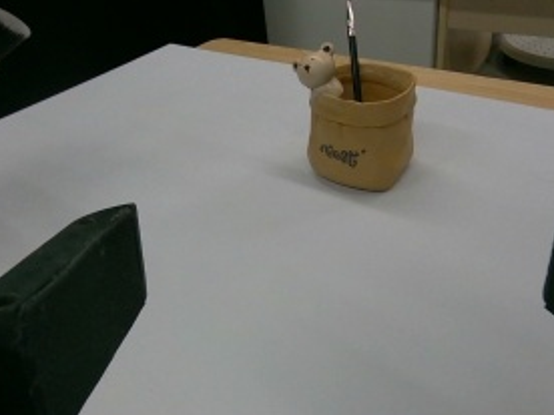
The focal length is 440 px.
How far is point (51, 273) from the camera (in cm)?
6.4
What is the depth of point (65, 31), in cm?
129.2
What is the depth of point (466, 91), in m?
0.50
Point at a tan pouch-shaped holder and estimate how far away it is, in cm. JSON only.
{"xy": [360, 141], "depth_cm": 31.0}
